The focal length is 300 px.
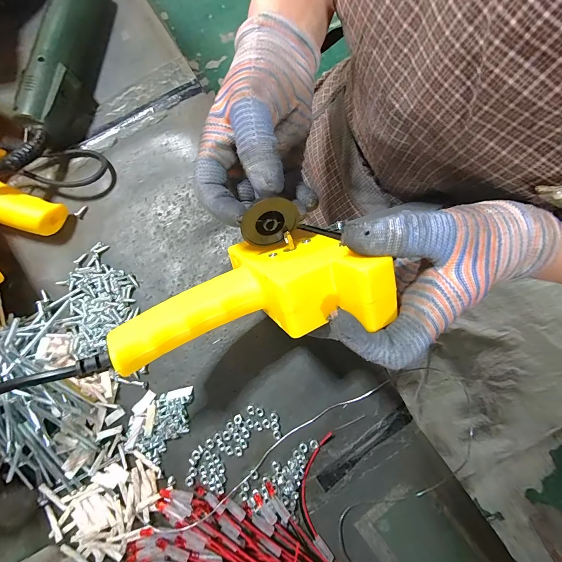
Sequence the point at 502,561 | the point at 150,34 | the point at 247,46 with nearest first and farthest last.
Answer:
the point at 247,46, the point at 502,561, the point at 150,34

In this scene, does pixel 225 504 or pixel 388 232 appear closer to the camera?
pixel 388 232

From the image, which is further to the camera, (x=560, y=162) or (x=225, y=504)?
(x=225, y=504)

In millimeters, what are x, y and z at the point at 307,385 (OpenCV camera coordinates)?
(23, 91, 265)

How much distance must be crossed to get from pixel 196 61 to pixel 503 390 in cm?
166.7

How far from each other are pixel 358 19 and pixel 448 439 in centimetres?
112.2

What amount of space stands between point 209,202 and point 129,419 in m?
0.199

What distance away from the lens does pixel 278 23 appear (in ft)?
0.648

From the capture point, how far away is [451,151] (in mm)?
199

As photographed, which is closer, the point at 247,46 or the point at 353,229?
the point at 353,229

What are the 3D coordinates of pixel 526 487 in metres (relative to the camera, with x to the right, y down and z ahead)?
(0.756, 0.635, 0.933)

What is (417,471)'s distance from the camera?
0.255 metres

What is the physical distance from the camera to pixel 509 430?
966 millimetres

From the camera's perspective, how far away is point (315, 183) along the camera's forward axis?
390 millimetres

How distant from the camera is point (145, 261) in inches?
11.23

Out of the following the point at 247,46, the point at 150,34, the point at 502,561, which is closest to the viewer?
the point at 247,46

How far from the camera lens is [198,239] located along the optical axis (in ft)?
0.950

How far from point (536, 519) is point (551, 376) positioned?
16.84 inches

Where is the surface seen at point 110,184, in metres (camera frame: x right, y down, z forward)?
(-0.169, -0.095, 0.300)

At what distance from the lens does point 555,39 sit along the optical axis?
125 millimetres

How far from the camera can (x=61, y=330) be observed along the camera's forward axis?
267 mm

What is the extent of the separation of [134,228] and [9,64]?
248 mm

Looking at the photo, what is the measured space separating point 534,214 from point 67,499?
39.5 centimetres
